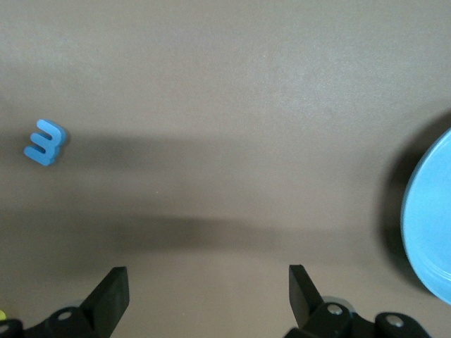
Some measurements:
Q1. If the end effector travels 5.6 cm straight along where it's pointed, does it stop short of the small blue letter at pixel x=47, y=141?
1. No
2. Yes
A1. 2.

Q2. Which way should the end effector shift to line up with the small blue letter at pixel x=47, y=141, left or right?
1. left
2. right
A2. 1.

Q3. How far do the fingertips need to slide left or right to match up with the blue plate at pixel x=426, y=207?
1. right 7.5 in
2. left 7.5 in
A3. 1.

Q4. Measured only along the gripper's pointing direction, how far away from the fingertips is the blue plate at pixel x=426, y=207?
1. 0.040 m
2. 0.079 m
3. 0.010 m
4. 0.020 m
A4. 2.

